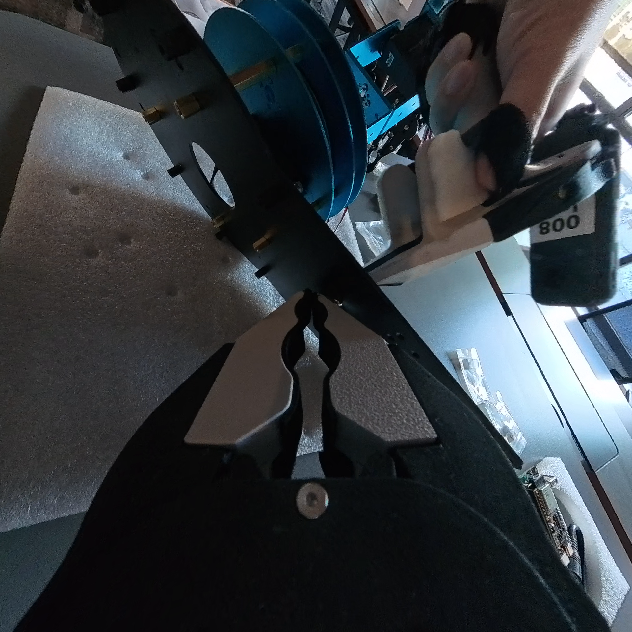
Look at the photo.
The camera sees the point at (542, 145) at a depth of 16.9 centimeters.
Between the foam sheet seen at (85, 273) and the point at (621, 337), the one more in the foreground is the foam sheet seen at (85, 273).
The point at (621, 337) lies at a distance from the foam sheet seen at (85, 273) of about 248.7 centimeters.
The Euclidean distance from the point at (9, 343) to the point at (504, 85) measures 28.6 centimeters.
